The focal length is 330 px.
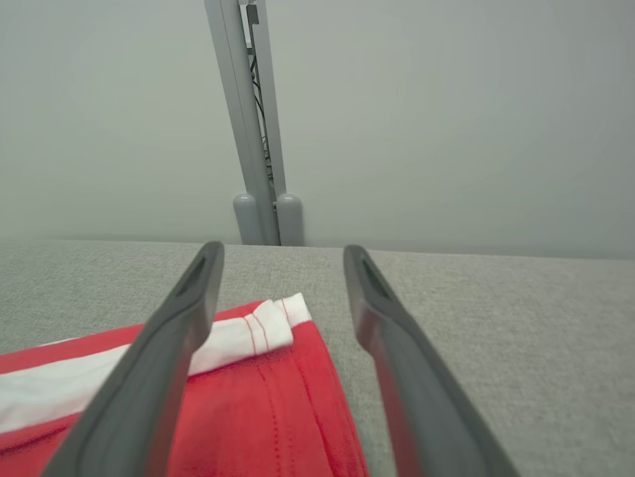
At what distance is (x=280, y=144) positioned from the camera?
0.439 metres

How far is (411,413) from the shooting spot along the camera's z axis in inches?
2.75

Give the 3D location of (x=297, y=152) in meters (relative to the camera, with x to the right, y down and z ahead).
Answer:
(-0.028, -0.118, 0.442)

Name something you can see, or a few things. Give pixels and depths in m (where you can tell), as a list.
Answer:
- grey metal post [255, 132]: 0.436 m
- shorts [262, 411]

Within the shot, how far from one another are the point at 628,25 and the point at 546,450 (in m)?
0.399

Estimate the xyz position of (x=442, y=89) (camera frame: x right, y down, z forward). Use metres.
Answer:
(0.139, -0.167, 0.373)

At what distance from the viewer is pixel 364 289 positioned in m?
0.094

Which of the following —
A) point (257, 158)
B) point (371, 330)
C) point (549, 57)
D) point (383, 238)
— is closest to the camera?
point (371, 330)

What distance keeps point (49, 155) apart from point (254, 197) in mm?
336

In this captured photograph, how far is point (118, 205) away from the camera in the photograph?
522mm

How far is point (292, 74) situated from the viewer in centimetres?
37.9

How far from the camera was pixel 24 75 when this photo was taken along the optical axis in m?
0.391

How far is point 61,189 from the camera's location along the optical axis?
1.674ft

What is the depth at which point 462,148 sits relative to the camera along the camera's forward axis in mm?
413

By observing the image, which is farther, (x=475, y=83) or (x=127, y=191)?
(x=127, y=191)

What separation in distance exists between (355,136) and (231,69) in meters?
0.174

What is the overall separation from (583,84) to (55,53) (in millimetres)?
620

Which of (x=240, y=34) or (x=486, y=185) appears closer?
(x=240, y=34)
